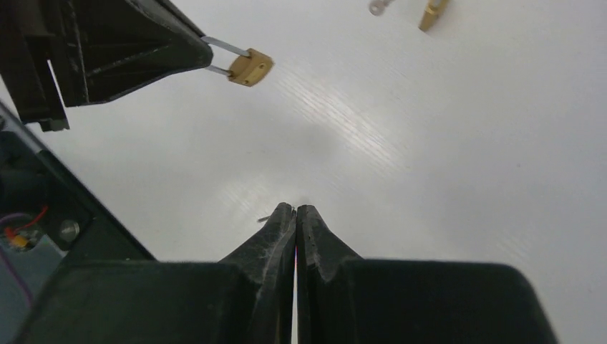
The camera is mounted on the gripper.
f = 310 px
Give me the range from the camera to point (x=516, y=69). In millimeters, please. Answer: 337 mm.
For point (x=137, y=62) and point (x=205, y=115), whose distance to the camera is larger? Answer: Point (x=205, y=115).
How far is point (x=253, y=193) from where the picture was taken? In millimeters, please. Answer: 391 mm.
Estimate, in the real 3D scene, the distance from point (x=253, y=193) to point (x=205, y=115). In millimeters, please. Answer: 120 mm.
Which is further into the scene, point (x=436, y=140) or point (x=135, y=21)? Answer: Point (x=436, y=140).
